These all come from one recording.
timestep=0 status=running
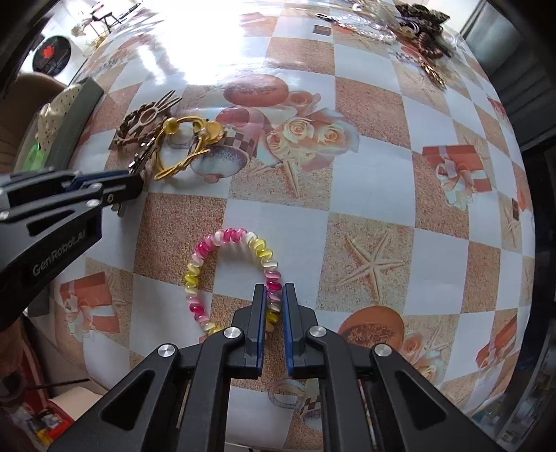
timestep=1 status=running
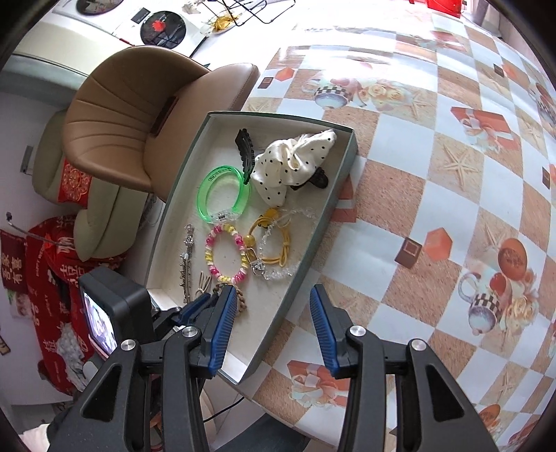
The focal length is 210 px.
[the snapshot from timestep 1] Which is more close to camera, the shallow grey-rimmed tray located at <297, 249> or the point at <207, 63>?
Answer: The shallow grey-rimmed tray located at <297, 249> is closer.
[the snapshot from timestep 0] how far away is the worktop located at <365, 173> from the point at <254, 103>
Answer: Straight line: 4.0 inches.
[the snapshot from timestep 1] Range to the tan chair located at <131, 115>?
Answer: 23.9 inches from the camera.
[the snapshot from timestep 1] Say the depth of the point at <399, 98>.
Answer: I'd estimate 7.1 inches.
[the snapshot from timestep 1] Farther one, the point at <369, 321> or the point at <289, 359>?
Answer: The point at <289, 359> is further away.
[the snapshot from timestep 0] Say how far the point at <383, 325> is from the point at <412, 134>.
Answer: Close to 6.1 inches.
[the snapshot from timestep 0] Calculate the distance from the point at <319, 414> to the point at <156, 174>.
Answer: Around 8.4 inches, point to point.
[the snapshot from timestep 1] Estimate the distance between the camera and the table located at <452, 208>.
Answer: I'd estimate 6.0 inches.
